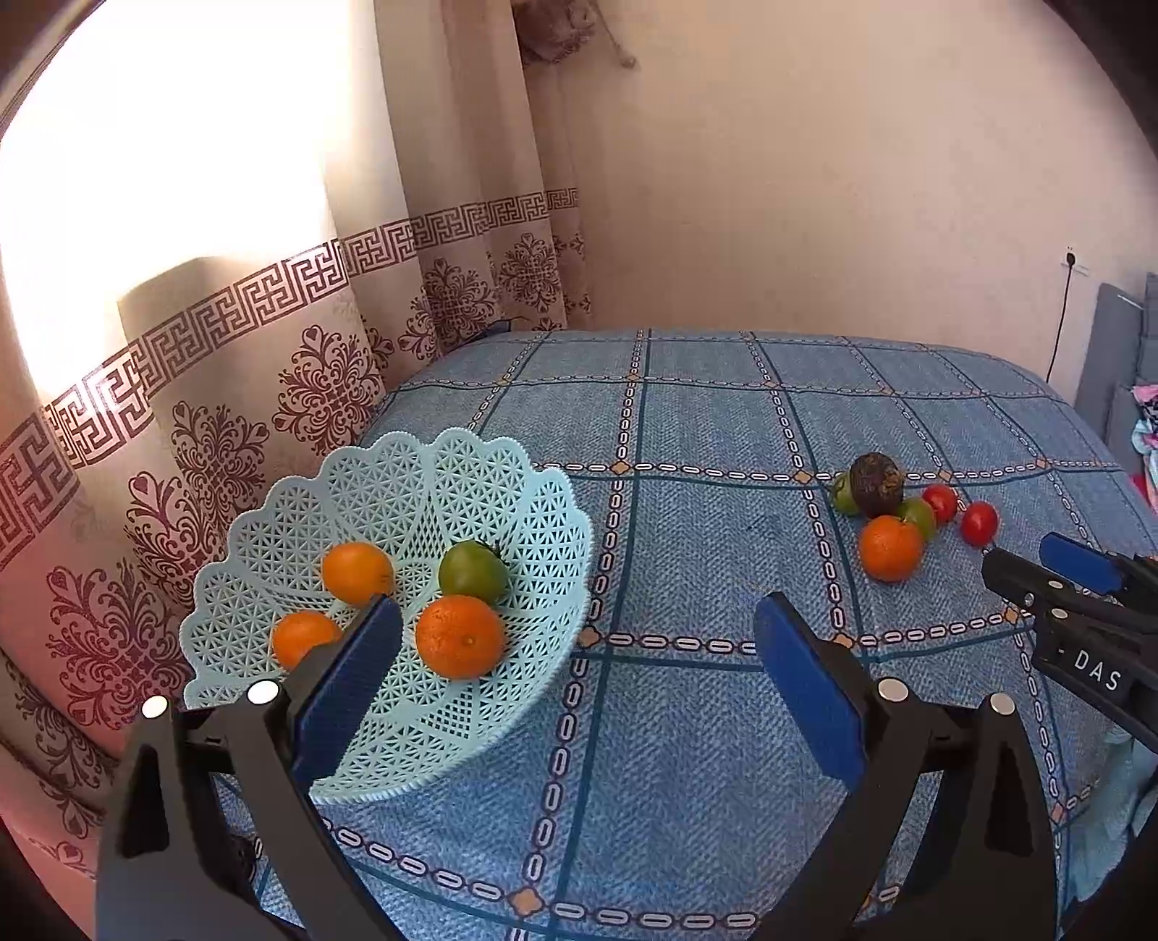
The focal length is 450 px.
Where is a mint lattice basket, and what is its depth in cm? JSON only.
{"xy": [412, 498], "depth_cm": 26.5}
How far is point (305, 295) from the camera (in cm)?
31.9
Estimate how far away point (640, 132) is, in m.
0.81
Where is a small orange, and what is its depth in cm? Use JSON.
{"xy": [890, 543], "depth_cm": 18.7}
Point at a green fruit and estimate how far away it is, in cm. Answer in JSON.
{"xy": [472, 570], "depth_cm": 20.7}
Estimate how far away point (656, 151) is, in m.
0.83
